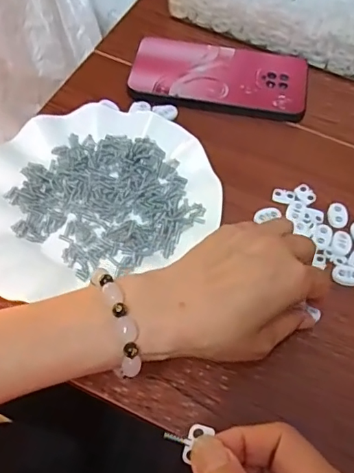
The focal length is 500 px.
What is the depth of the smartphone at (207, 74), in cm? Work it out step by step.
Edge pixels: (131, 66), (307, 91)
True size across the view ~ 16.8 cm
Apparent size = sqrt((307 - 131)**2 + (91 - 66)**2) = 178 px
Distance = focal length * true size / apparent size = 500 * 16.8 / 178 = 47.2 cm
